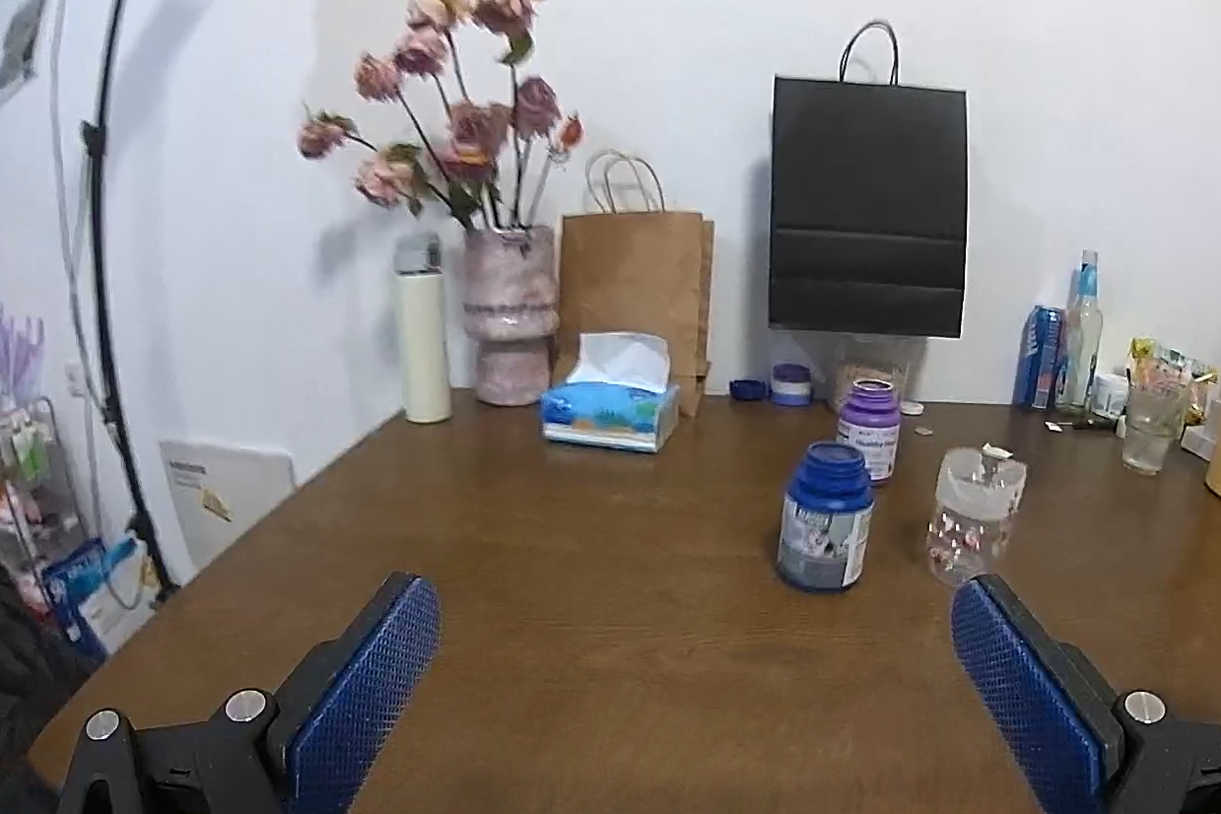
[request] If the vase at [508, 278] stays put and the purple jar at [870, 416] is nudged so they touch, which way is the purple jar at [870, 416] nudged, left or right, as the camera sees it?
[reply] Left.
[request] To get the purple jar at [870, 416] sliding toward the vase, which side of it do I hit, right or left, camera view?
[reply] Right.
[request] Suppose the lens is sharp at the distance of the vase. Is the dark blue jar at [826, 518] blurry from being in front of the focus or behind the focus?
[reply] In front of the focus.
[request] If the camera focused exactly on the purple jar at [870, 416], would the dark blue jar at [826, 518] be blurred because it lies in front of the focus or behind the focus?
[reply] In front of the focus.
